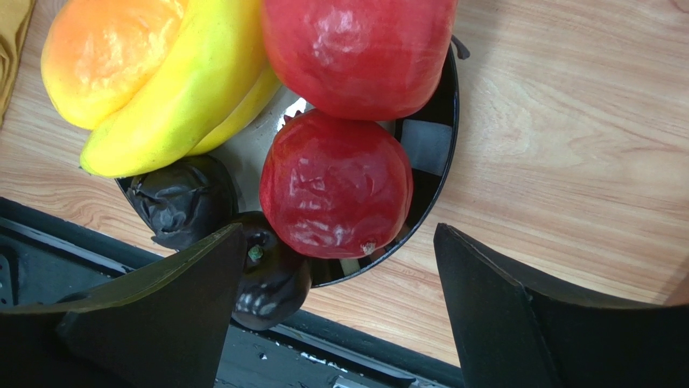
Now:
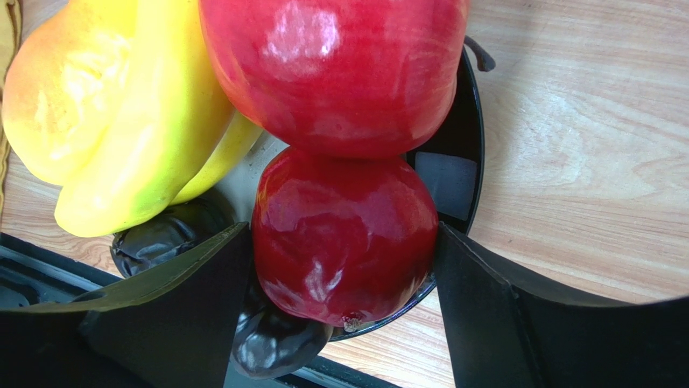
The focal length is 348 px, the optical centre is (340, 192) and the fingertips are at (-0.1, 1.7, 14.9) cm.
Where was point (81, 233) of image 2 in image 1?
[109, 170]
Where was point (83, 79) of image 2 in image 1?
[131, 31]
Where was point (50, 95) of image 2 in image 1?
[97, 42]
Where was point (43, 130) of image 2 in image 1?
[85, 74]
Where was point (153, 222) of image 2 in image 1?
[172, 168]
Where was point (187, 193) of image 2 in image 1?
[205, 144]
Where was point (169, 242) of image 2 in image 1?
[186, 186]
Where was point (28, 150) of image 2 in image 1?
[66, 92]
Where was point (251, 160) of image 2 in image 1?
[258, 123]
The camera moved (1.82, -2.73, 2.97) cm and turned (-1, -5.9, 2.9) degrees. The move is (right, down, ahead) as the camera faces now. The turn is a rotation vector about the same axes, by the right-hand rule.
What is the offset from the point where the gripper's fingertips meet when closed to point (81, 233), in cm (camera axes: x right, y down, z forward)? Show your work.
In image 1: (109, 170)
Lens distortion: small
Corrected for the turn = (109, 170) rotated by (1, 5.9, -2.9) degrees = (156, 176)
Disparity in x = 156 - 81 = 75 px
Pixels from centre = 156 - 340 = -184 px
Depth = (focal length * move right - pixels from centre * move ahead) / disparity = (348 * 1.82 - (-184) * 2.97) / 75 = (633.36 - (-546.48)) / 75 = 1179.84 / 75 = 15.7 cm
Right of the camera = (x - centre x) * depth / focal length = (81 - 340) * 15.7 / 348 = -11.7 cm
Down from the camera = (y - centre y) * depth / focal length = (233 - 192) * 15.7 / 348 = 1.8 cm
From the fingertips = (right, down, depth) - fingertips = (-11.7, 1.8, 15.7) - (-0.1, 1.7, 14.9) = (-11.6, 0.1, 0.8) cm
Between the fingers? no
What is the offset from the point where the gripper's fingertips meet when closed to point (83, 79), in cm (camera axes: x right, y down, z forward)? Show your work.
In image 1: (131, 31)
Lens distortion: small
Corrected for the turn = (131, 31) rotated by (1, 5.9, -2.9) degrees = (168, 42)
Disparity in x = 168 - 83 = 85 px
Pixels from centre = 168 - 340 = -172 px
Depth = (focal length * move right - pixels from centre * move ahead) / disparity = (348 * 1.82 - (-172) * 2.97) / 85 = (633.36 - (-510.84)) / 85 = 1144.2 / 85 = 13.5 cm
Right of the camera = (x - centre x) * depth / focal length = (83 - 340) * 13.5 / 348 = -10.0 cm
Down from the camera = (y - centre y) * depth / focal length = (79 - 192) * 13.5 / 348 = -4.4 cm
From the fingertips = (right, down, depth) - fingertips = (-10.0, -4.4, 13.5) - (-0.1, 1.7, 14.9) = (-9.9, -6.1, -1.4) cm
Between the fingers? no
